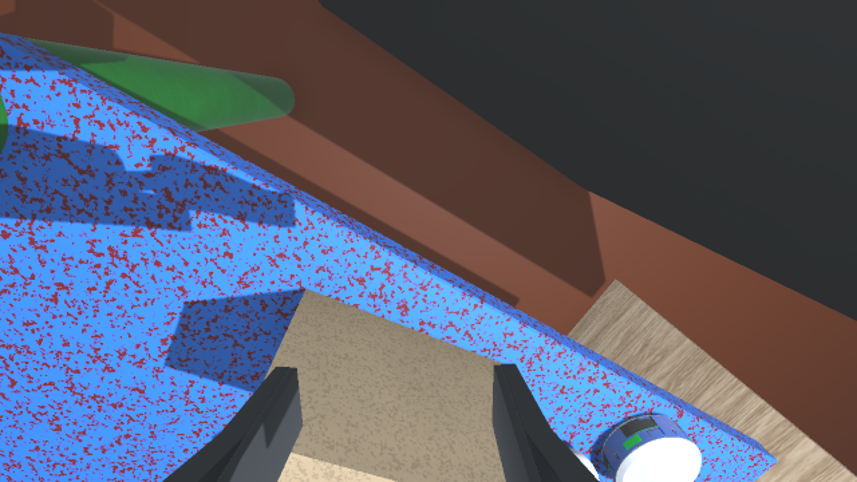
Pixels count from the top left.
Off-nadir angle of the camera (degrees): 22
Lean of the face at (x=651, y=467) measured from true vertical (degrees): 90
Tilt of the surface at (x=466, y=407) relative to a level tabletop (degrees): 90
